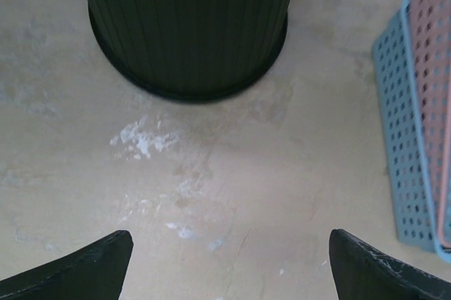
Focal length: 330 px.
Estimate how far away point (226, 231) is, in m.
0.386
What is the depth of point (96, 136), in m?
0.374
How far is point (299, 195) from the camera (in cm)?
40.2
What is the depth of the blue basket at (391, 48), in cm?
39.5
